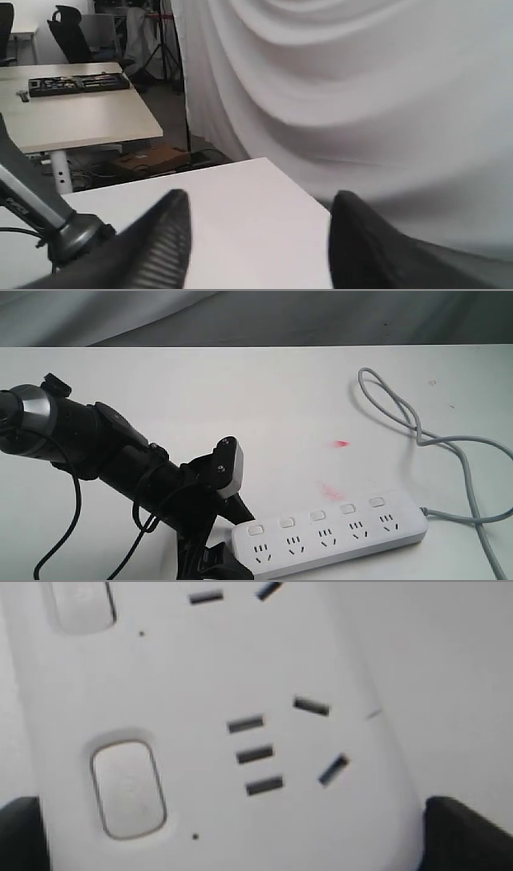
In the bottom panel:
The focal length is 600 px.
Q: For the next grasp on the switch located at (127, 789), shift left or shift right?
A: left
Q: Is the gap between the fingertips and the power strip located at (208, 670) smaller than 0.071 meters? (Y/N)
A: Y
